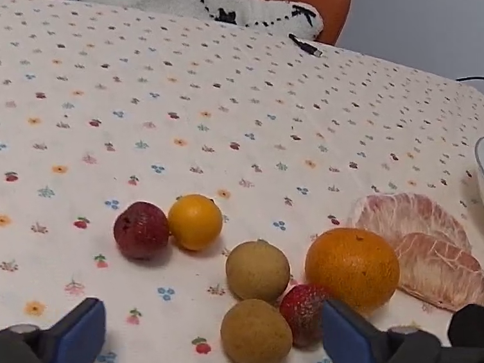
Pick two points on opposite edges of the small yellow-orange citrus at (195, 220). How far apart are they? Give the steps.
Actual size ~ 2.6 cm
Edge pixels: (187, 195), (205, 250)
Size in pixels = sqrt((205 - 187)**2 + (250 - 195)**2) = 58 px
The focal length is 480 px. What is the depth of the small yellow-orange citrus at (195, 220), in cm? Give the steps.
Distance from the camera = focal length * actual size / size in pixels = 480 * 2.6 / 58 = 21.5 cm
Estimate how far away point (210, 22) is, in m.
0.50
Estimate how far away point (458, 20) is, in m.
1.23
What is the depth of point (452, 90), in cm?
58.7
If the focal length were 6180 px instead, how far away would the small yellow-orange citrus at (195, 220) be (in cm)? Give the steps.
Distance from the camera = focal length * actual size / size in pixels = 6180 * 2.6 / 58 = 277.0 cm
